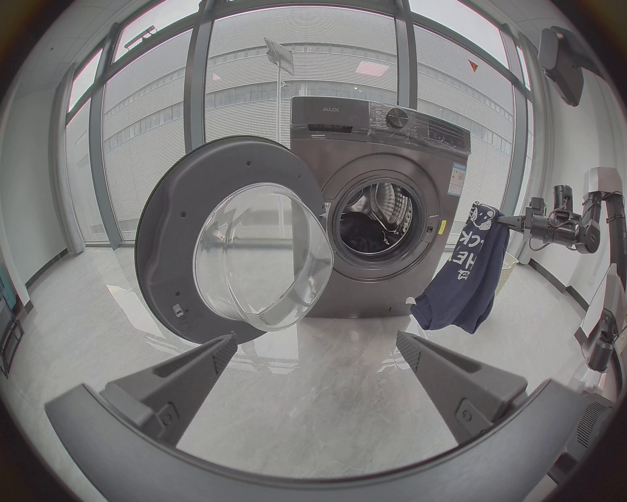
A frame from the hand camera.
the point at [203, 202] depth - 214 mm
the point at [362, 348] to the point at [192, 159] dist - 781 mm
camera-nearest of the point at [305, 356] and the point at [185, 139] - the point at [305, 356]
